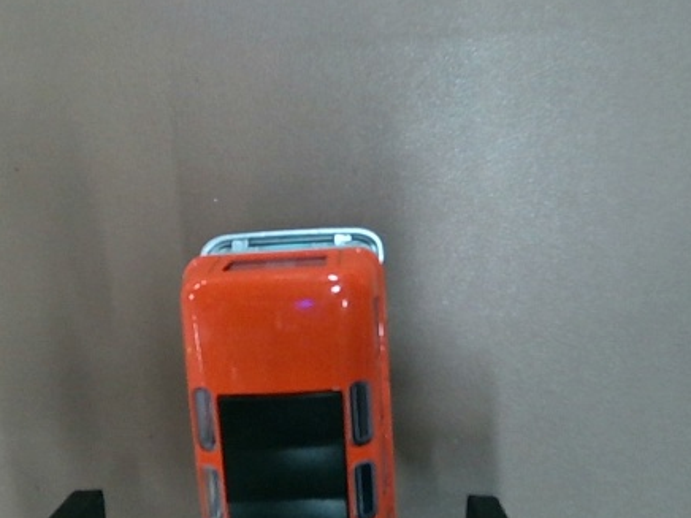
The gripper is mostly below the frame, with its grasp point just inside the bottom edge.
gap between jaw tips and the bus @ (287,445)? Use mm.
47 mm

